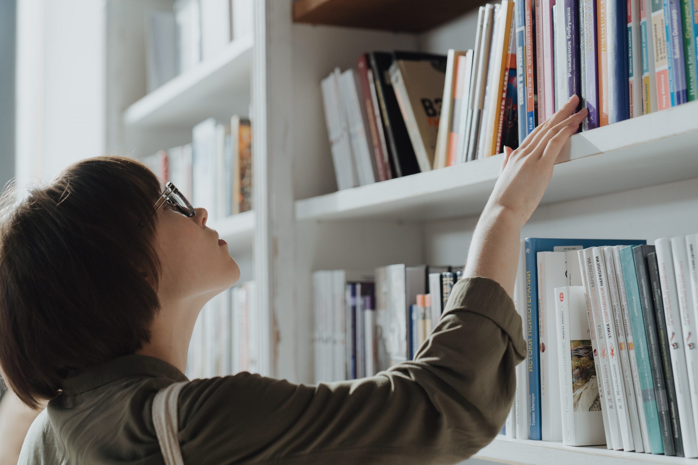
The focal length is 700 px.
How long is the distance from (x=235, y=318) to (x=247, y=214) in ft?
1.16

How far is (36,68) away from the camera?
2.49m

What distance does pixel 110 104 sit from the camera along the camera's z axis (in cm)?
219

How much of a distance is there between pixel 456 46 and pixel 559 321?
2.47 ft

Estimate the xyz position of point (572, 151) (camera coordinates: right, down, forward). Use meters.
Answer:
(0.28, -0.10, 0.87)

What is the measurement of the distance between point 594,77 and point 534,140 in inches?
4.2

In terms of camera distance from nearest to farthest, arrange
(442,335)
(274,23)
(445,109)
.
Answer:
(442,335), (445,109), (274,23)

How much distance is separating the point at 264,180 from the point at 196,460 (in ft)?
2.56

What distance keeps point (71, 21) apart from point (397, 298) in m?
1.83

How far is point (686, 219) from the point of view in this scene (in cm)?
101

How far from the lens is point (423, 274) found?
1.24 metres

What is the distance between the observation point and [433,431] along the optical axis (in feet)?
2.40

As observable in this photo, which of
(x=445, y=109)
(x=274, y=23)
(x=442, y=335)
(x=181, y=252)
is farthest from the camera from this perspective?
(x=274, y=23)

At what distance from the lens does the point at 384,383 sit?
2.47ft

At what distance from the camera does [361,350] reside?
135 centimetres

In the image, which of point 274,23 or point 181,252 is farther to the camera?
point 274,23

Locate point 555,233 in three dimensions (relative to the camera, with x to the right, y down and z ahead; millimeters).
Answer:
(368, 1, 1245)

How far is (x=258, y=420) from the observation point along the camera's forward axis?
722mm

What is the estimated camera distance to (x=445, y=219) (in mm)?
1495

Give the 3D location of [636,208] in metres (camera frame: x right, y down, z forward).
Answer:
(0.45, -0.04, 1.10)

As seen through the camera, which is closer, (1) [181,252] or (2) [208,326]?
(1) [181,252]

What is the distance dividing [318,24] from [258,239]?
1.55ft

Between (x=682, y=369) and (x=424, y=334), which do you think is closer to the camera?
(x=682, y=369)
